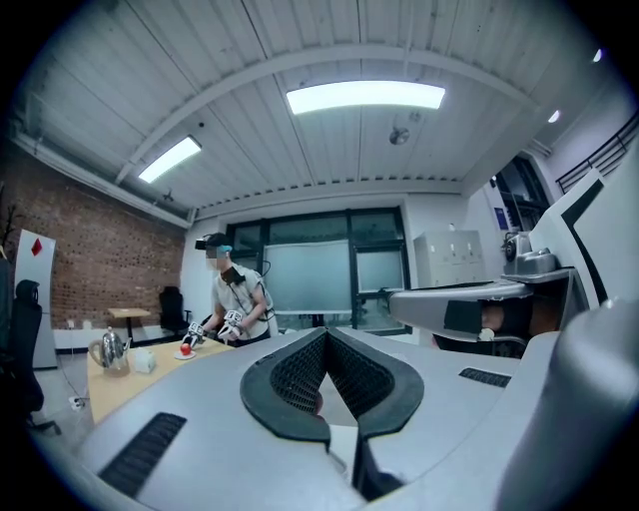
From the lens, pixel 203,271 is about 8 ft away.
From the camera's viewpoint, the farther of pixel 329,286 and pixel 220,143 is pixel 329,286.
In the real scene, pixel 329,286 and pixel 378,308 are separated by 3 ft, point to point.
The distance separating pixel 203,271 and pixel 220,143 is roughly 8 ft.
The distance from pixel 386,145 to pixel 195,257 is 13 ft.
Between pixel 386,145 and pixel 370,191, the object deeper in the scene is pixel 370,191.
